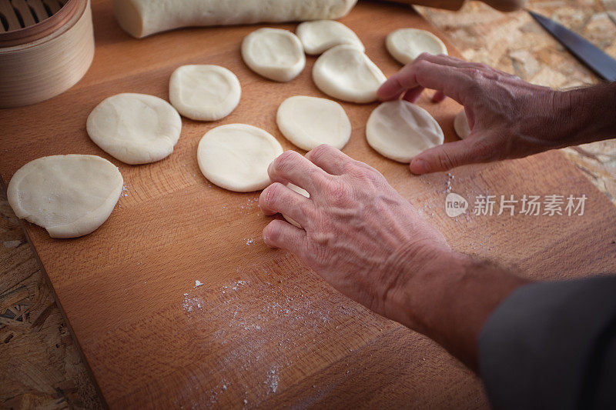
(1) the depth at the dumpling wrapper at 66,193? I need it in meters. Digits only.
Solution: 0.46
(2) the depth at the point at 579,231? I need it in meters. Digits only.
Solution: 0.52
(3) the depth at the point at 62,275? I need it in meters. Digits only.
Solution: 0.43
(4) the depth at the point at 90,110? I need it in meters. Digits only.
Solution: 0.51
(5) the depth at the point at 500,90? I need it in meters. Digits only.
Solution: 0.51
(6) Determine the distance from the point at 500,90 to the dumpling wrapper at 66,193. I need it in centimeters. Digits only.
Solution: 36
